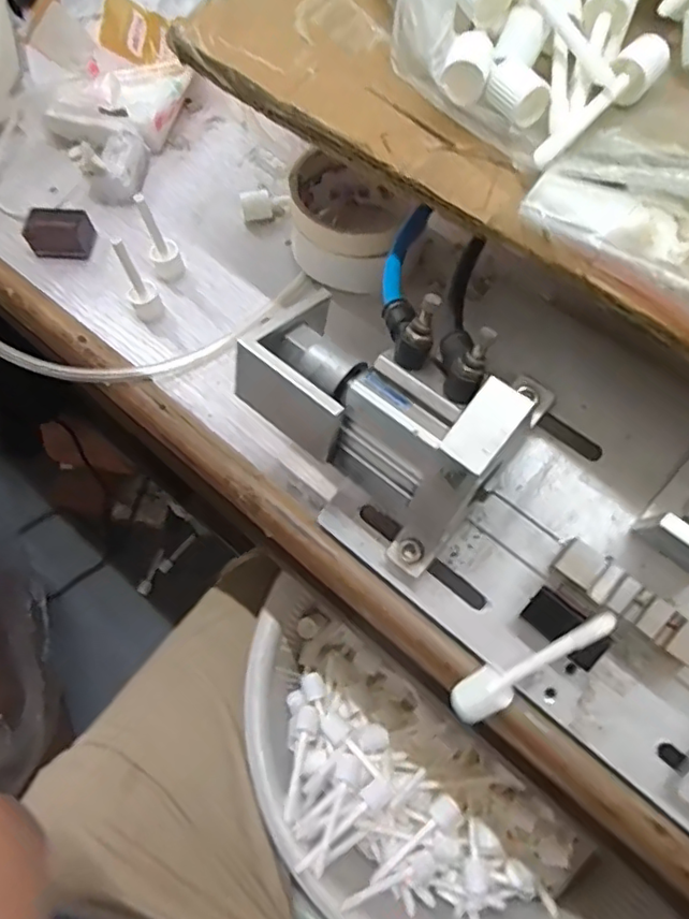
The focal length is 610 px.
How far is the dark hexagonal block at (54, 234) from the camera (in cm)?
42.1
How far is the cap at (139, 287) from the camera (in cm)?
37.4
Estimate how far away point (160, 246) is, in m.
0.380
